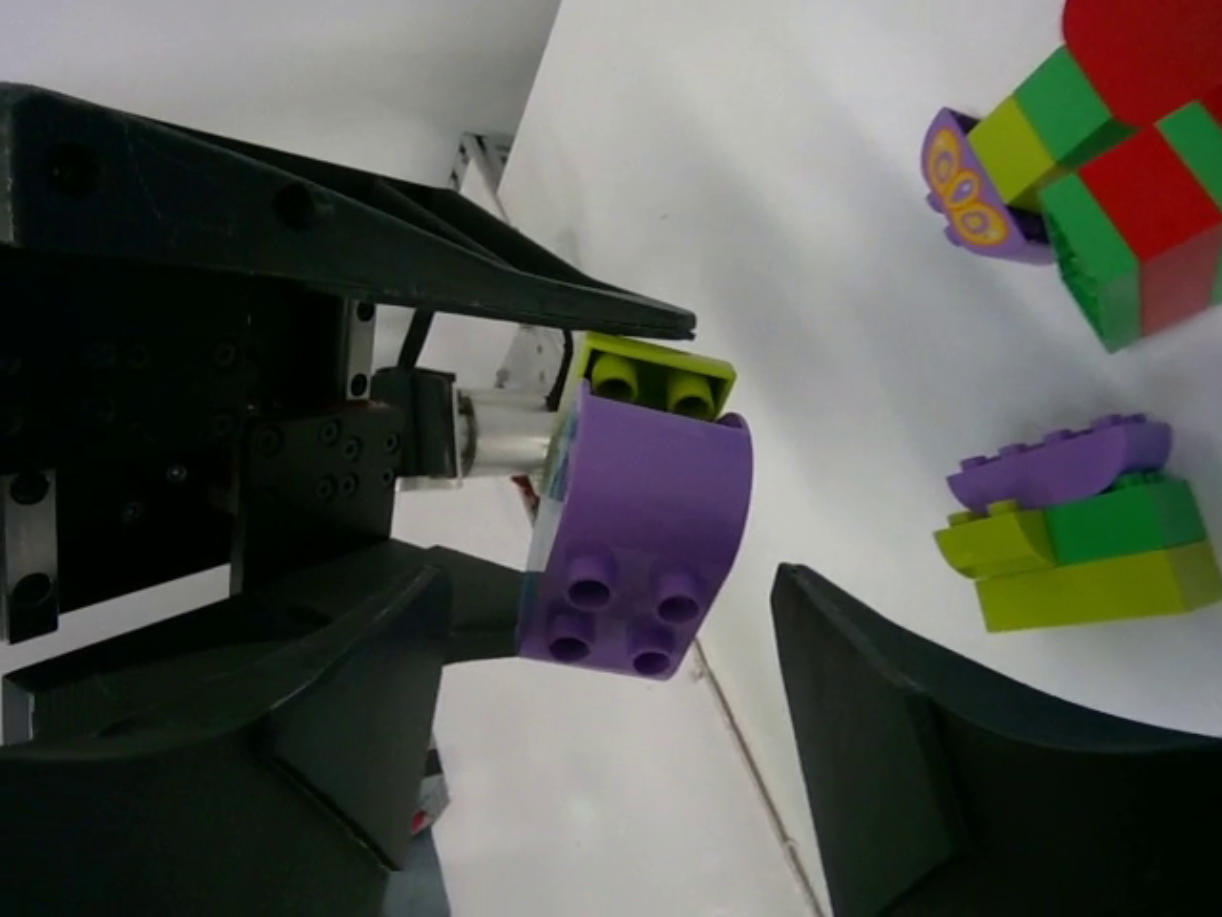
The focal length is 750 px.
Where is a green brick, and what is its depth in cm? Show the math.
Position in the image: (1148, 514)
Endpoints: (1118, 482), (1130, 552)
Span in the image = sqrt((1130 - 1118)**2 + (552 - 482)**2) = 71 px
Actual span ~ 2.1 cm
Distance = focal length * actual span / span in the image = 750 * 2.1 / 71 = 22.2 cm
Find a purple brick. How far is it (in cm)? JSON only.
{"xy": [646, 491], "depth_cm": 12.7}
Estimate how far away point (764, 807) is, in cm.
40.5
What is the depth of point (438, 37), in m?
0.650
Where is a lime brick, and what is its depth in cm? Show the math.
Position in the image: (1173, 581)
Endpoints: (1095, 562), (1105, 619)
Span in the image = sqrt((1105 - 1095)**2 + (619 - 562)**2) = 58 px
Actual span ~ 1.8 cm
Distance = focal length * actual span / span in the image = 750 * 1.8 / 58 = 23.3 cm
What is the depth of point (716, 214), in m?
0.424
